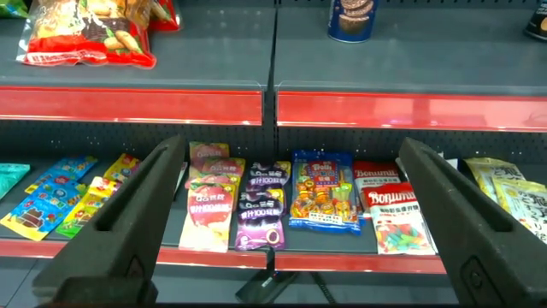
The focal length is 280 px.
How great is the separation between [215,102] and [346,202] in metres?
0.429

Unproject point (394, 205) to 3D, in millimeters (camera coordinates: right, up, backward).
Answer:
(275, -102, -627)

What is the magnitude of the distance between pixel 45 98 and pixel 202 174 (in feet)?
1.275

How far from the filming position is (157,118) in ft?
1.098

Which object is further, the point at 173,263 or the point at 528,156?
the point at 528,156

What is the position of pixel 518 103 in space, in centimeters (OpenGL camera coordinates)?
(27.1, 6.4, -30.5)

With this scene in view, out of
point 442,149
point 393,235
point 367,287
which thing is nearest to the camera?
point 393,235

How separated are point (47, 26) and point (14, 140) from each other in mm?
681

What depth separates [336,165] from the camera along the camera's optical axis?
2.322ft

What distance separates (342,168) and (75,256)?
0.670 metres

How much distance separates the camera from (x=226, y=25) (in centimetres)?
46.0

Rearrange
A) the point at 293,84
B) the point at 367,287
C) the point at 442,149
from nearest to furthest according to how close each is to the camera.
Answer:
the point at 293,84 → the point at 442,149 → the point at 367,287

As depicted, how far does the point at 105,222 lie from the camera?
8.3 cm

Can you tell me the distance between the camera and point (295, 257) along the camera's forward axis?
58.9 centimetres

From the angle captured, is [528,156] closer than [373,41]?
No

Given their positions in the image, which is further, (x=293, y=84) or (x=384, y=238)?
(x=384, y=238)

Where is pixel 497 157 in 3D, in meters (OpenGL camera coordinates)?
(0.622, 0.008, -0.763)

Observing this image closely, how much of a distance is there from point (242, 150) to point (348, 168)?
285mm

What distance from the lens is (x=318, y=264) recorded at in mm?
598

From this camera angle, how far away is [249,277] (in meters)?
0.922

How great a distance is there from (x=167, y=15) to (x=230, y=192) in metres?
0.381

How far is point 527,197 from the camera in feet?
2.170

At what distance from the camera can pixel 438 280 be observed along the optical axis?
894 mm
